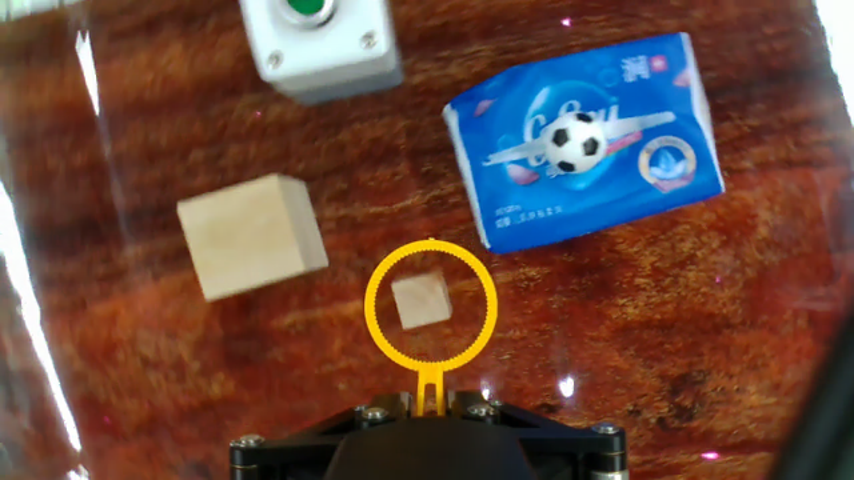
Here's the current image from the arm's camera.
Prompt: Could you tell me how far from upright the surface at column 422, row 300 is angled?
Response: roughly 88 deg

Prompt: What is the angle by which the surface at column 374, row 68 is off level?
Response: roughly 90 deg

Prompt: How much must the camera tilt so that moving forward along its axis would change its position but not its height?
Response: roughly 86 deg

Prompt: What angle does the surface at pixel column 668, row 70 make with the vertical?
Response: roughly 83 deg

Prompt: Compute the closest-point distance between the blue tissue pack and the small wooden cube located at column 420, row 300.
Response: roughly 33 mm

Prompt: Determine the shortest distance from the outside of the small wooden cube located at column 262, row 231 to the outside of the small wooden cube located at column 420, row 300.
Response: roughly 45 mm

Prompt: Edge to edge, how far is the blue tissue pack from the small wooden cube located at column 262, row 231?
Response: roughly 98 mm

